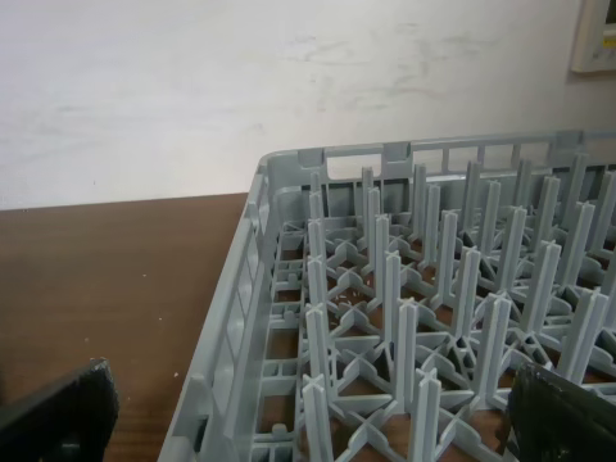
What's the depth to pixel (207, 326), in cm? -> Around 22.5cm.
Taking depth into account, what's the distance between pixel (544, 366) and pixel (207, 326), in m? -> Around 0.229m.
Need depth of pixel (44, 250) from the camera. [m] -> Around 0.534m.
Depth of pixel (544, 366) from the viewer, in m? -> Around 0.284m.
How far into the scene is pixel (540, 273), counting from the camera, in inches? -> Around 11.1in.
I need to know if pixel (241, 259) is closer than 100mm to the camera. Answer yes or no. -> No.
